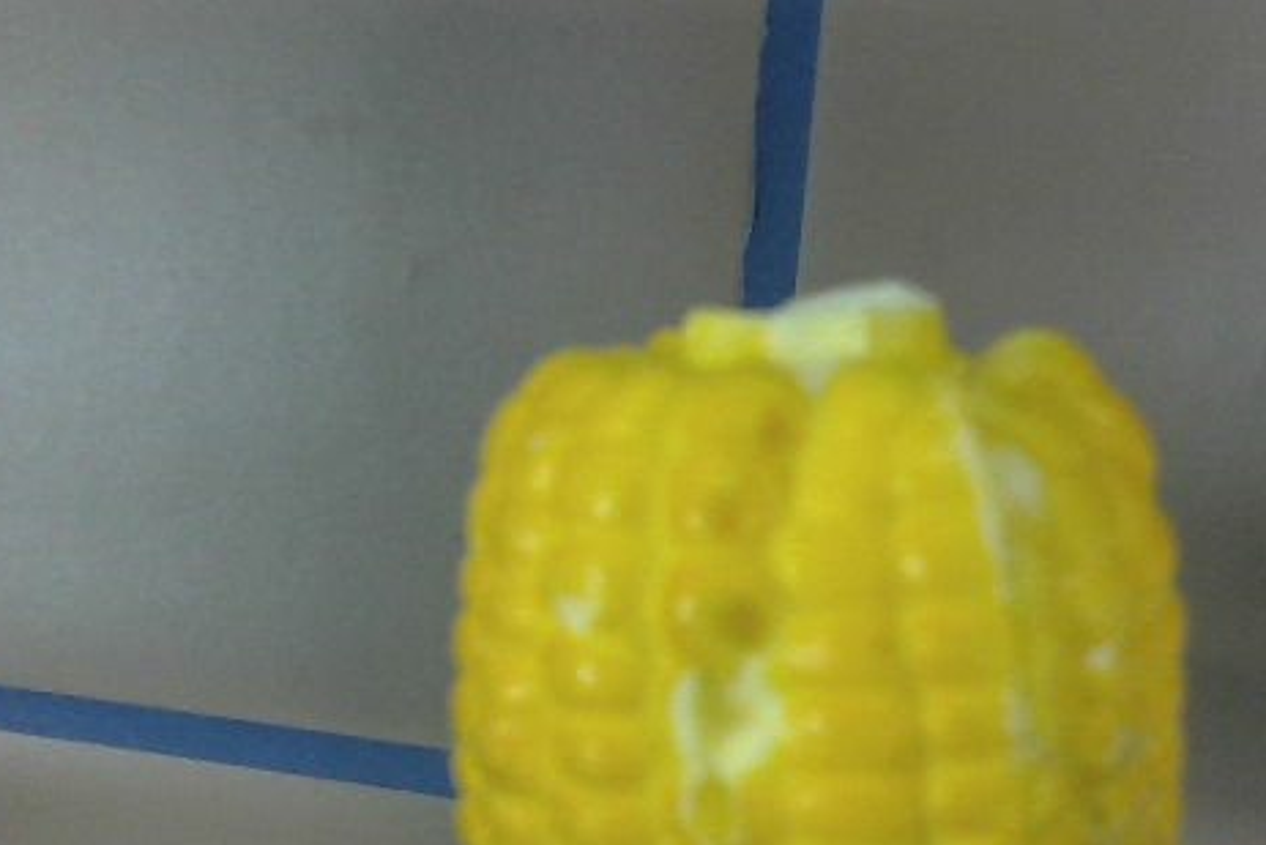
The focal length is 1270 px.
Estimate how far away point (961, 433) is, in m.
0.09
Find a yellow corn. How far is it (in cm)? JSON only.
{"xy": [818, 695], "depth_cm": 8.7}
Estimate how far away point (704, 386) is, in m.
0.10
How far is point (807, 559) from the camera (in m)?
0.09
